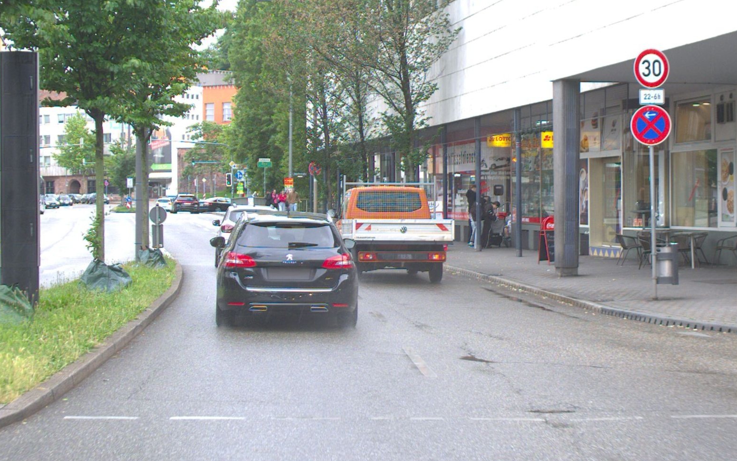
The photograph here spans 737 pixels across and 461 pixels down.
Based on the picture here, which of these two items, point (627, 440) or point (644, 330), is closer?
point (627, 440)

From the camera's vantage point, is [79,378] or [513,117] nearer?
[79,378]

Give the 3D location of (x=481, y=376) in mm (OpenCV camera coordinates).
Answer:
(1069, 1372, 15396)

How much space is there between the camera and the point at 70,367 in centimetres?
1419

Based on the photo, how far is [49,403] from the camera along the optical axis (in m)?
12.0

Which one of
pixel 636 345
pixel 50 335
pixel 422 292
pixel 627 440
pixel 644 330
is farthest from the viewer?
pixel 422 292

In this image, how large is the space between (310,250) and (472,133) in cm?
2898

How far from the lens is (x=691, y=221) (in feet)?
122

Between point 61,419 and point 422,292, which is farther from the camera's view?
point 422,292

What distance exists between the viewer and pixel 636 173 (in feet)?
124

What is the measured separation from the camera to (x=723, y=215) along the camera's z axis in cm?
3647

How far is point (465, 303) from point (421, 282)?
4.03 meters

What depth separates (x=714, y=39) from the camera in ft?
79.7

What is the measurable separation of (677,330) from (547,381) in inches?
257

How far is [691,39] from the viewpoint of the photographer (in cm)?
2530

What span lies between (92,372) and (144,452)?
3.87 m

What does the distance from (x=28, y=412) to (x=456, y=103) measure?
1524 inches

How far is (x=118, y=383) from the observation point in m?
14.1

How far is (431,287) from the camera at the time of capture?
31.7m

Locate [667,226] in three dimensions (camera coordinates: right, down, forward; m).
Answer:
(6.85, -0.10, 37.24)

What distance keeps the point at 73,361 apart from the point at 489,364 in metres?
4.64

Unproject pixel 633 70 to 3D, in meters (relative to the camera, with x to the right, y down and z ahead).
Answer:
(4.69, -2.82, 28.71)

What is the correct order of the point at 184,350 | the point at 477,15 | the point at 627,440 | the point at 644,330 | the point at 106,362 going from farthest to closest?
the point at 477,15 > the point at 644,330 > the point at 184,350 > the point at 106,362 > the point at 627,440
